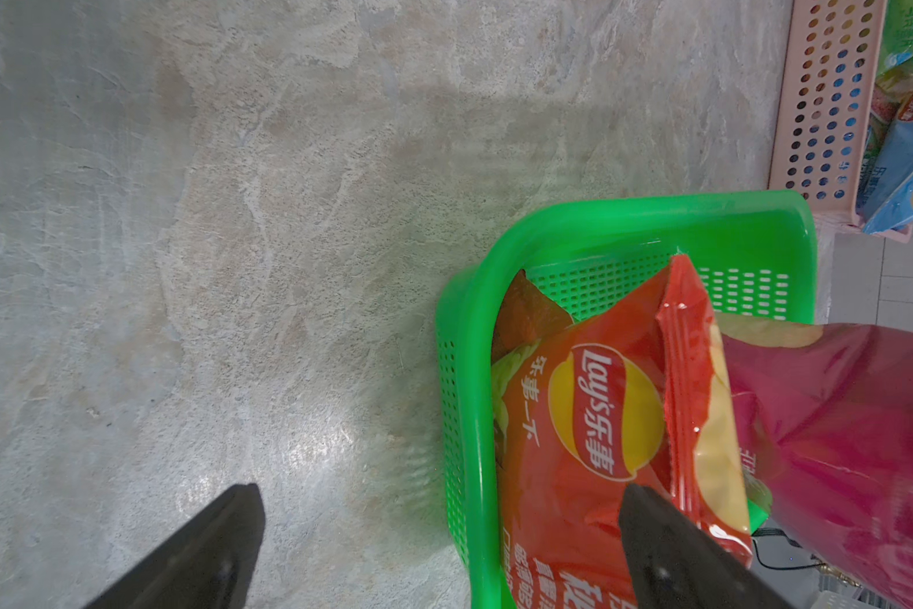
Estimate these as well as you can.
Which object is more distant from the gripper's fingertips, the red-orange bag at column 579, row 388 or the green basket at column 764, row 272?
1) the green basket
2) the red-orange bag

1) the green basket

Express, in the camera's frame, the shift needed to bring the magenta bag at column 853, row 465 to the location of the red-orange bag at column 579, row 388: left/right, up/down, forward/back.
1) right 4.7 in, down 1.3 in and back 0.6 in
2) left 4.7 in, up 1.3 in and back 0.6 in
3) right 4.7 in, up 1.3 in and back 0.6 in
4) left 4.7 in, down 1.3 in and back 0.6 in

2) left 4.7 in, up 1.3 in and back 0.6 in

